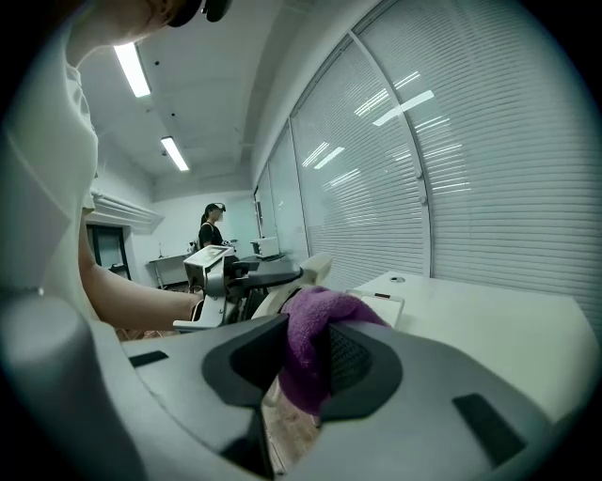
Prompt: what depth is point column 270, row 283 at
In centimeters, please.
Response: About 18.3 cm.

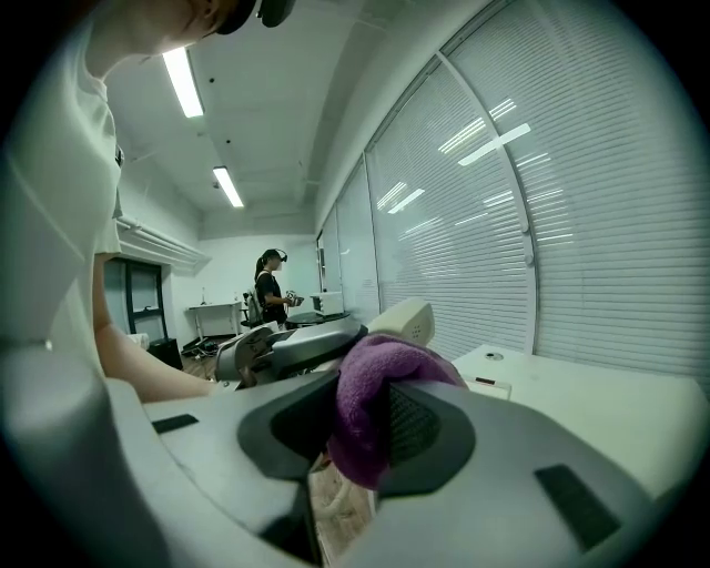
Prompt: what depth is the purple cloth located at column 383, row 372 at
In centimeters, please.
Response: About 8.5 cm.

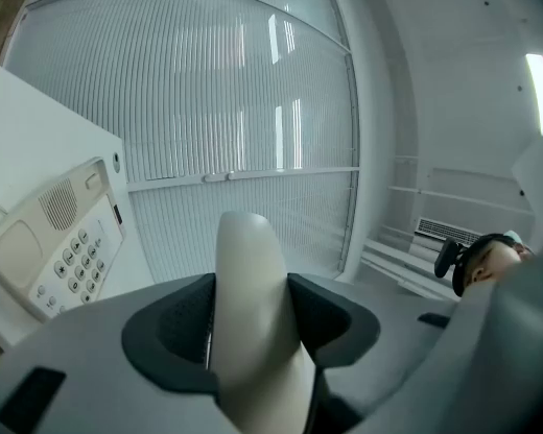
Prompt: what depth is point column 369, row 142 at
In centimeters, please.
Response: About 131.9 cm.

